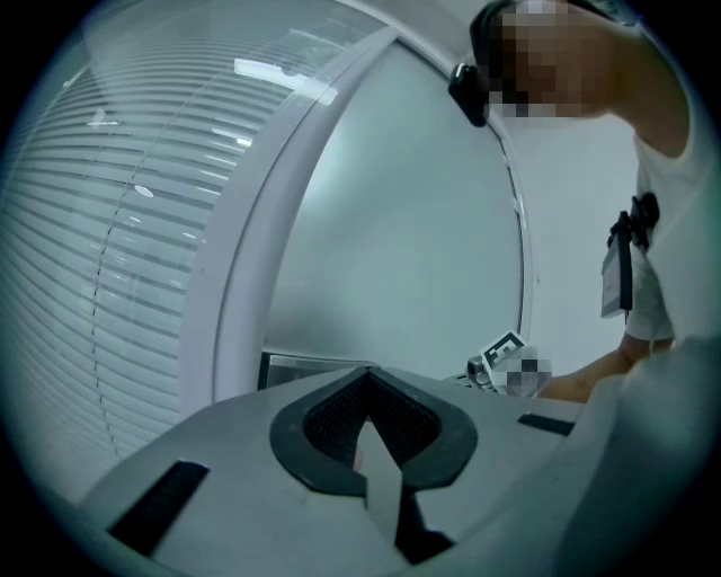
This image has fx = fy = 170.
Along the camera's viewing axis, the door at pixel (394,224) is 10.6 inches out.
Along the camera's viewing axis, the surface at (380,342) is 10.1 inches out.
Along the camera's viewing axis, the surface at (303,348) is 8.1 inches out.
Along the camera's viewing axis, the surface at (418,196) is 11.7 inches out.
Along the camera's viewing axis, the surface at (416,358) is 11.6 inches out.
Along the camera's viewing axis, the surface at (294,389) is 3.0 inches out.
